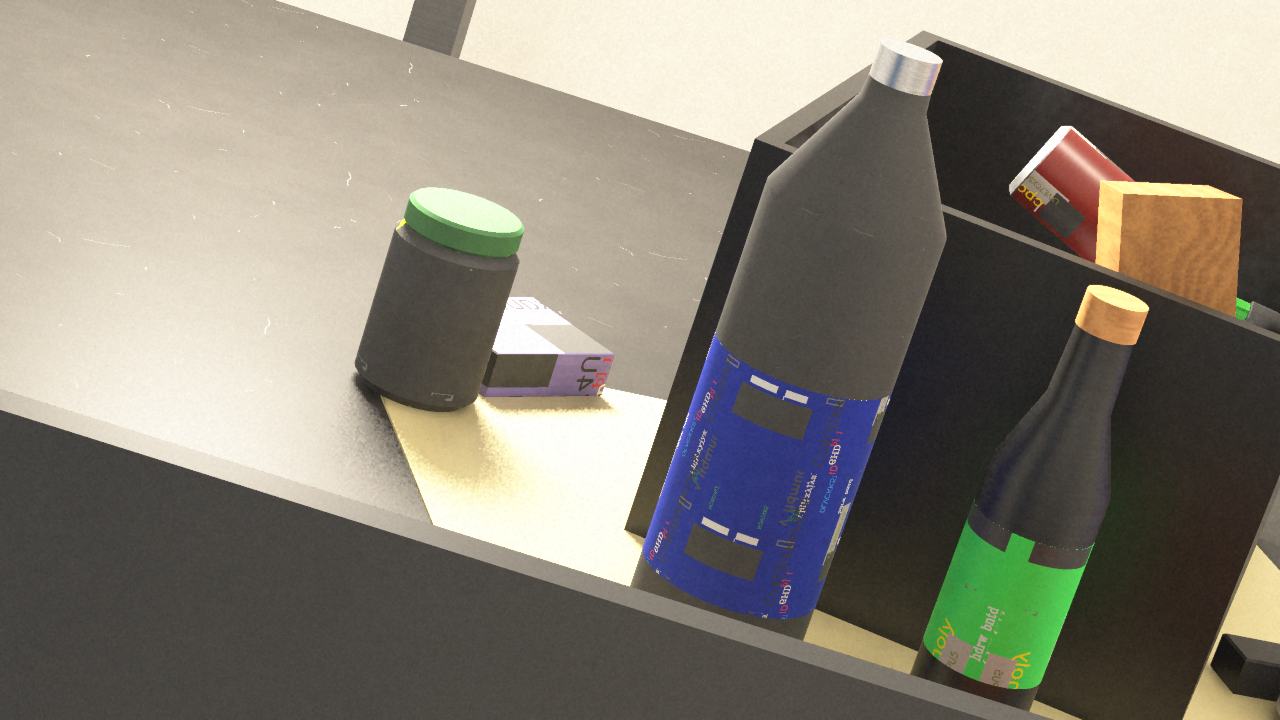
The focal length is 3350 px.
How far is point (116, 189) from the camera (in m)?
2.001
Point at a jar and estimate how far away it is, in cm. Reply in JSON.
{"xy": [440, 300], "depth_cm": 178.3}
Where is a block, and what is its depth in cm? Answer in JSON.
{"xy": [1173, 238], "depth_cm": 166.1}
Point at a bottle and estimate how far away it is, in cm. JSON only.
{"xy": [804, 359], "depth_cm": 153.3}
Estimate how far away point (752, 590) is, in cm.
157.0
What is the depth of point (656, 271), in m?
2.182
